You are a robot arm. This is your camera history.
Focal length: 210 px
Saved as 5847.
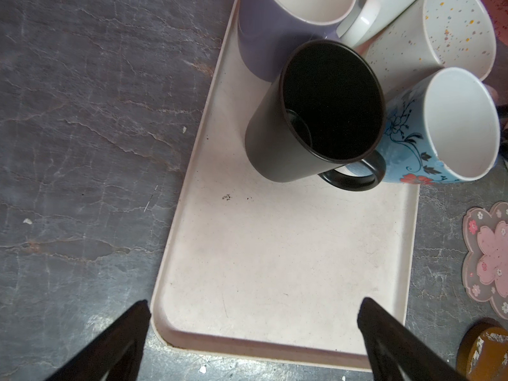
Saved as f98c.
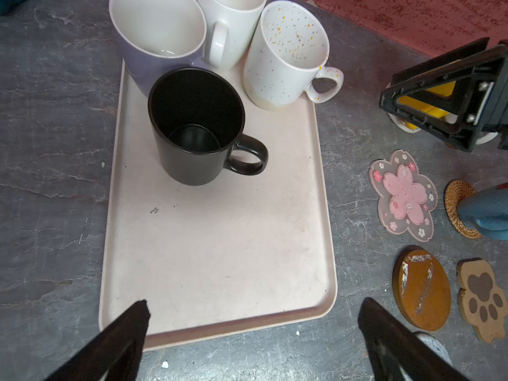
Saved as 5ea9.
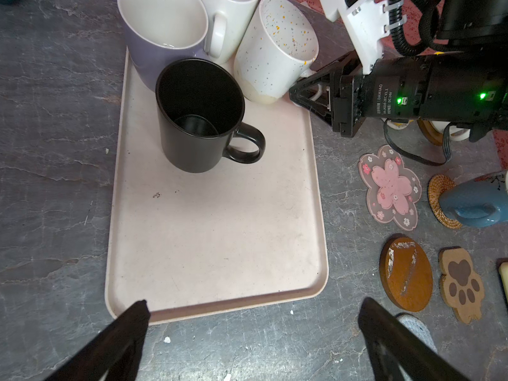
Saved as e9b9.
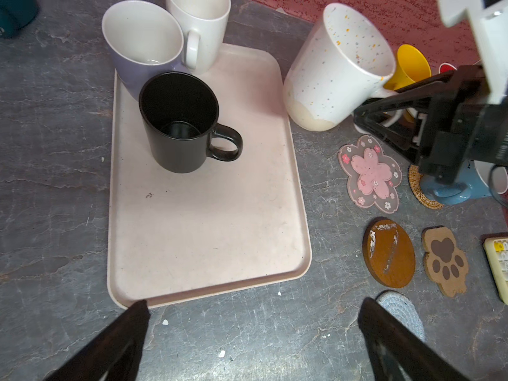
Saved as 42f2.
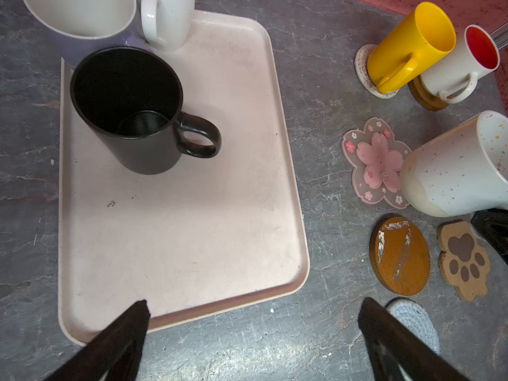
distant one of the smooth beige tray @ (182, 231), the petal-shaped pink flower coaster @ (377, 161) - The petal-shaped pink flower coaster
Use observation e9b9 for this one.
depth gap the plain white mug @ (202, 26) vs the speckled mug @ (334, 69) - 7 centimeters
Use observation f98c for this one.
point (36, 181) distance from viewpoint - 22 centimeters
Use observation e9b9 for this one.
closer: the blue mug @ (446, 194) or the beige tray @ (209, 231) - The beige tray
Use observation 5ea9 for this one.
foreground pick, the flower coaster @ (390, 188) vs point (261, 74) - Point (261, 74)
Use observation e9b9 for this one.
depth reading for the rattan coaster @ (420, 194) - 45 centimeters
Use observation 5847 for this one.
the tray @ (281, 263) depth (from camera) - 22 centimeters
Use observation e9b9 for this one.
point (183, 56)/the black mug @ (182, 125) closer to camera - Point (183, 56)
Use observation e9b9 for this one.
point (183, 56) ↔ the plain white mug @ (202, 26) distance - 4 centimeters
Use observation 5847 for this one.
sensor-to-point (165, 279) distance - 19 centimeters
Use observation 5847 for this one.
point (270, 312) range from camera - 22 centimeters
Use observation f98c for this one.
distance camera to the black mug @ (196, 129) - 28 centimeters
